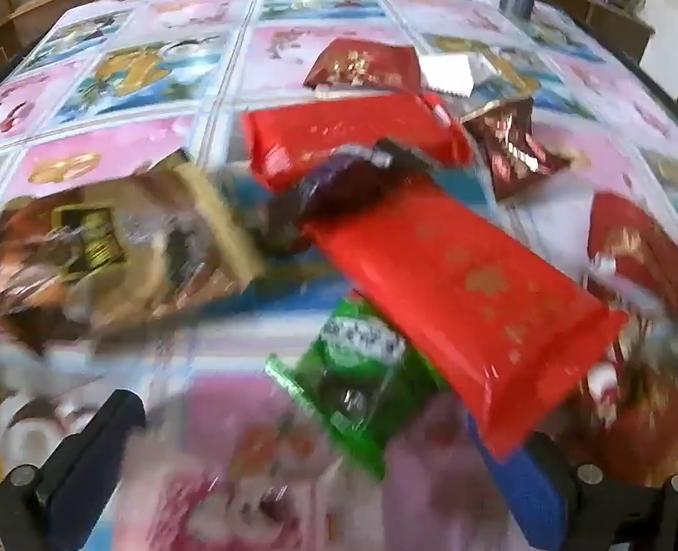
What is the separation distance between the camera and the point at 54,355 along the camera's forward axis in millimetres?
115

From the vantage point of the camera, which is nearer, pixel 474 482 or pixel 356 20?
pixel 474 482

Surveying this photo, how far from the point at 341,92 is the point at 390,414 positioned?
18.1cm

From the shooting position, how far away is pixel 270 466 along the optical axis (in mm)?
103

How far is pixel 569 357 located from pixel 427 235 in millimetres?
63

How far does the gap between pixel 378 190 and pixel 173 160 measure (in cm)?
9.2

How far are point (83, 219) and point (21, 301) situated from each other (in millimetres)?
39

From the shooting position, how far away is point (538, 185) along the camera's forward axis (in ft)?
0.592

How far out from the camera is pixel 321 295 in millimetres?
137

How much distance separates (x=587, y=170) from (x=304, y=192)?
0.182m

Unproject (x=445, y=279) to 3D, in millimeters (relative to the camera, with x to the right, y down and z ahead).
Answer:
(33, 1, 116)

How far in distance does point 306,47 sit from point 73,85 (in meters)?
0.196

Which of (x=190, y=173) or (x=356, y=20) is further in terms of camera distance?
(x=356, y=20)

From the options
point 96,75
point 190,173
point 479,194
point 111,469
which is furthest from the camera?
point 96,75

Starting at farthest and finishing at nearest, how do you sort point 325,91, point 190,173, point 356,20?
1. point 356,20
2. point 325,91
3. point 190,173

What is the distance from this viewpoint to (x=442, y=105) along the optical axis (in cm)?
18.9

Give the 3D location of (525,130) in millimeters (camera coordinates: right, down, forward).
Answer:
(97, -74, 171)

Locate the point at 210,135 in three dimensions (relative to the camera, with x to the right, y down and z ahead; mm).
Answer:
(-67, -75, 188)

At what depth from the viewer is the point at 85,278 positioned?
10.0 centimetres

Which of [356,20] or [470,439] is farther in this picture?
[356,20]

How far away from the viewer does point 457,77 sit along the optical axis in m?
0.199

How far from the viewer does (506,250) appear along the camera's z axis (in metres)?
0.122

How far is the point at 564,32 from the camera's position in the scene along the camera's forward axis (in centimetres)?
38.3
